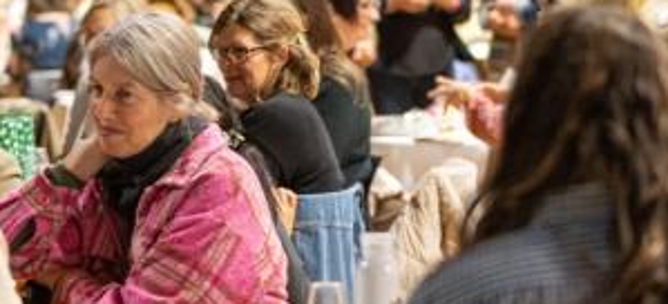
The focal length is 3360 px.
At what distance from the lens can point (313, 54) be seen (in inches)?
353

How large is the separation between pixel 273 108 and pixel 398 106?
18.4ft

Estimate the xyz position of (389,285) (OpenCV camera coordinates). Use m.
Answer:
(0.09, 0.21, 5.27)

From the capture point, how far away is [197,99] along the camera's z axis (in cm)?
661

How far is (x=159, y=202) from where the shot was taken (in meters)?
6.39

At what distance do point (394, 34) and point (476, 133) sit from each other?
15.3 feet

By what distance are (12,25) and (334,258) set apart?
463 inches

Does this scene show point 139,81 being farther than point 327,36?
No

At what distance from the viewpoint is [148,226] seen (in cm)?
640

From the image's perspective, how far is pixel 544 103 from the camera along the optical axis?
4.08 m

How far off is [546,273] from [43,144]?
27.4 ft

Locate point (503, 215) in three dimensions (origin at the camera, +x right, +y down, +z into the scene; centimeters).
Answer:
(21, 8, 413)

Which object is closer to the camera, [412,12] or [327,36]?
[327,36]

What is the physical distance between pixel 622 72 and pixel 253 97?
182 inches

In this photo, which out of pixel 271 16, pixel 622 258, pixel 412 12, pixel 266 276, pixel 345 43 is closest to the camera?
pixel 622 258

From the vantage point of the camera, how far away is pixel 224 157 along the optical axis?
6453 millimetres

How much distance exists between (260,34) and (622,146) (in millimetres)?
4573

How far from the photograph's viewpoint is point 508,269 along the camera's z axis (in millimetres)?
4054

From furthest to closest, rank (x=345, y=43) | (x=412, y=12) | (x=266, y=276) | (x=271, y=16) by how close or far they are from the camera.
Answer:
(x=412, y=12) > (x=345, y=43) > (x=271, y=16) > (x=266, y=276)

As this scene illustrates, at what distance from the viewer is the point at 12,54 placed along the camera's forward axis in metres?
18.0

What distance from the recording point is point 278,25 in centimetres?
858

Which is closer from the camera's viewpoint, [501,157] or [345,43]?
[501,157]

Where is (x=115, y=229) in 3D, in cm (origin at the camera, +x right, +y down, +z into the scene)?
(-43, 15, 664)
